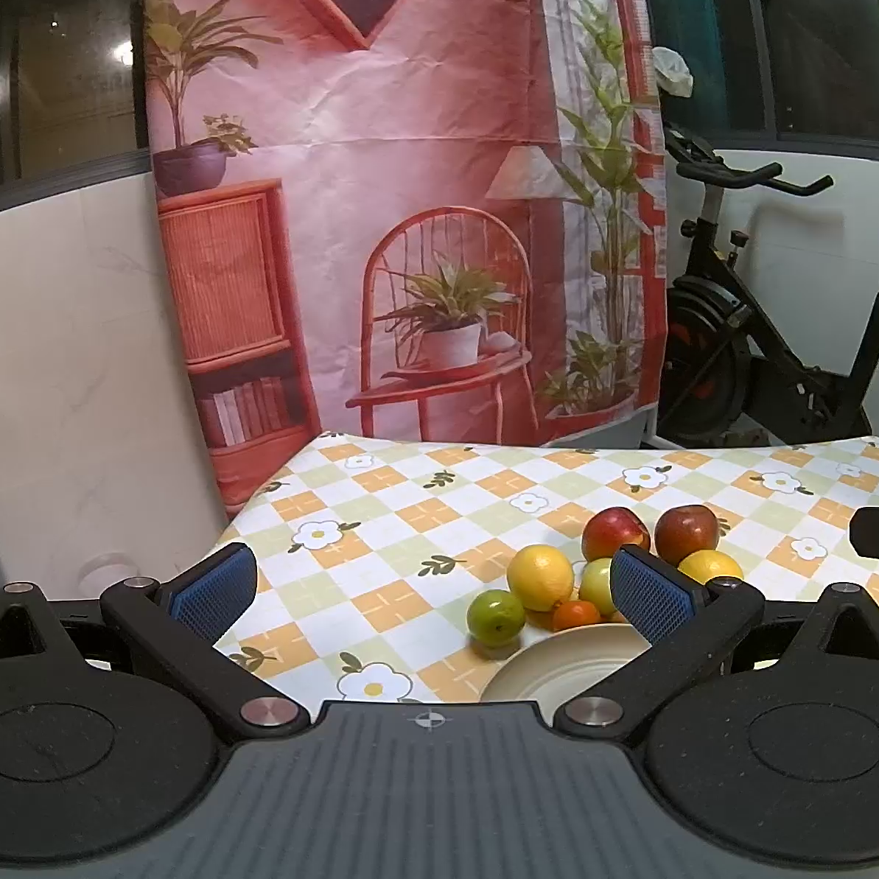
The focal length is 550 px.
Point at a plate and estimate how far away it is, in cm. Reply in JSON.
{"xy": [550, 670], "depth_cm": 36.6}
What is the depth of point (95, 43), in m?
0.89
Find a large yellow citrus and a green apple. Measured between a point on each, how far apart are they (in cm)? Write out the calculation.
Large yellow citrus: at (538, 571), depth ≈ 42.8 cm
Green apple: at (493, 614), depth ≈ 39.8 cm
Difference across the image ≈ 4.7 cm
Depth difference = 42.8 − 39.8 = 3.0 cm
Straight-line distance = √(difference across the image² + depth difference²) = √(4.7² + 3.0²) = 5.6 cm
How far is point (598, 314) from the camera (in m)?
1.32
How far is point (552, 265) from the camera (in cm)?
120.6
